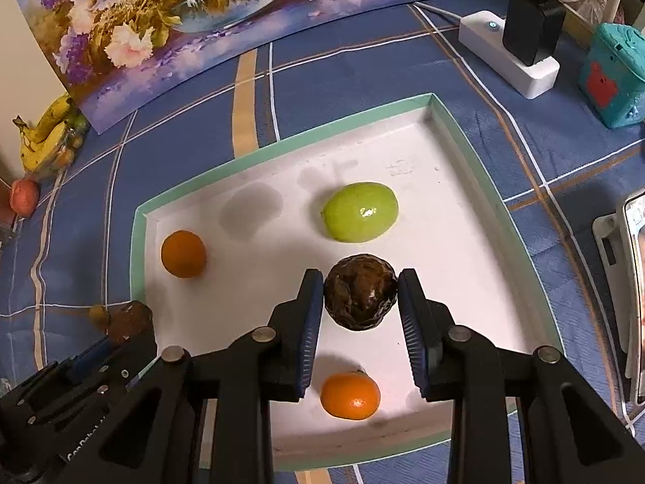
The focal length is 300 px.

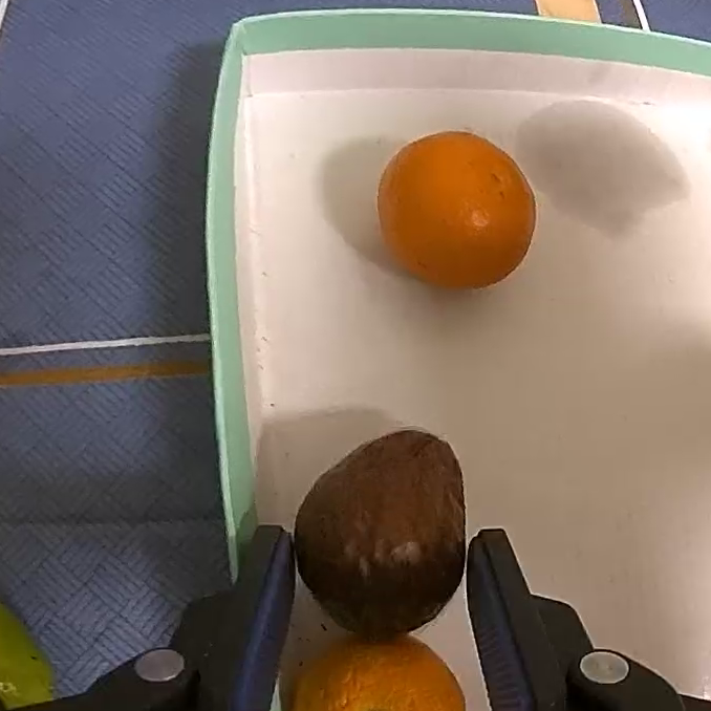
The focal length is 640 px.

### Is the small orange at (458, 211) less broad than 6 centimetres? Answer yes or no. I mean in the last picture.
Yes

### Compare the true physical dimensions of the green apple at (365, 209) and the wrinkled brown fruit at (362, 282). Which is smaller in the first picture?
The wrinkled brown fruit

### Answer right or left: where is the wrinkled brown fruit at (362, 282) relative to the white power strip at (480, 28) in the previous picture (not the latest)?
Left

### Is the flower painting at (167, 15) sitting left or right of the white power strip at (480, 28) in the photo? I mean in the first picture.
Left

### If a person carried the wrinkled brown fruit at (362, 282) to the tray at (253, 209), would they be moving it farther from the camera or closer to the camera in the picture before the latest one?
Farther

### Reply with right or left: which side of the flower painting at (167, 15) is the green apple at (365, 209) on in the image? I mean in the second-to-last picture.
Right

